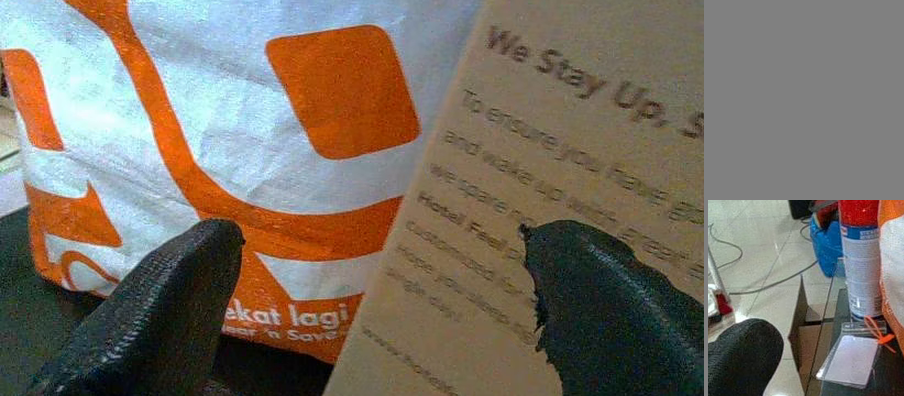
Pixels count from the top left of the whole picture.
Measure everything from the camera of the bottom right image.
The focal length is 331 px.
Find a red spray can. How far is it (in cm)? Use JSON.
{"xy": [861, 242], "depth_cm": 38.0}
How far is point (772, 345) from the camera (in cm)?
9.4
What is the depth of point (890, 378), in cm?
37.2
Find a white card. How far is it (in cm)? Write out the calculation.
Position in the image: (851, 362)
Edge pixels: (832, 354), (872, 366)
Span in the image = √((872 − 832)² + (366 − 354)²) = 42 px
Real span ≈ 5.1 cm
Distance = focal length × real span / span in the image = 331 × 5.1 / 42 = 40.2 cm
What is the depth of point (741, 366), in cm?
7.6
